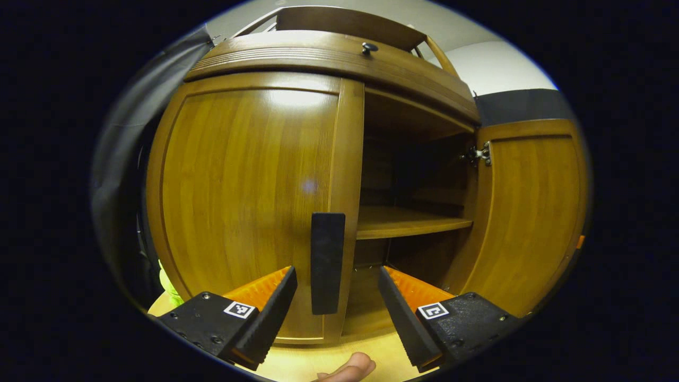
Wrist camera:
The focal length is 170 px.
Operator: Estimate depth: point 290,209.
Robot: 15.2 centimeters.
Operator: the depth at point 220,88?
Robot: 12.1 centimeters.
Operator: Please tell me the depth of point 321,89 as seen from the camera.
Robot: 15.2 centimeters.
